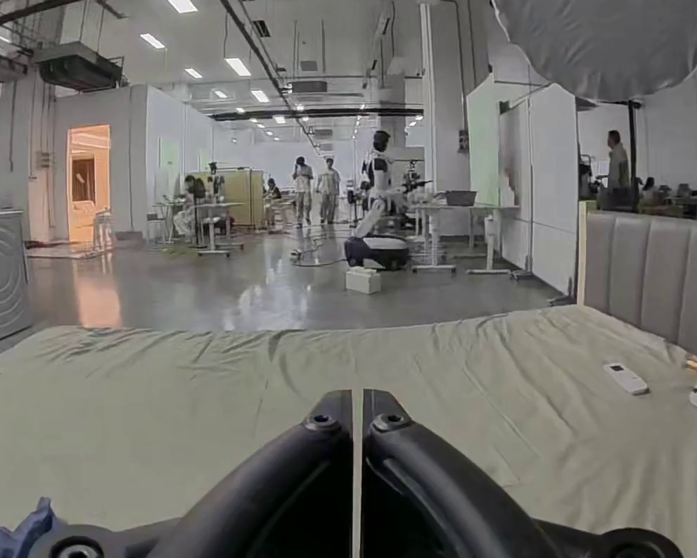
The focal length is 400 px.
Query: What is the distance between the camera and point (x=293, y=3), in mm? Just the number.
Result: 6895
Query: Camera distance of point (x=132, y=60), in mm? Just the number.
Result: 6703
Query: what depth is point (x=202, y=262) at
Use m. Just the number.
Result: 5.228
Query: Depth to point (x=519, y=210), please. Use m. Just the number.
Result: 3.944
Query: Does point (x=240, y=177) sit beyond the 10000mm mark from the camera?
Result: nope
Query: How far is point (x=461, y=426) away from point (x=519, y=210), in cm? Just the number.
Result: 373.0
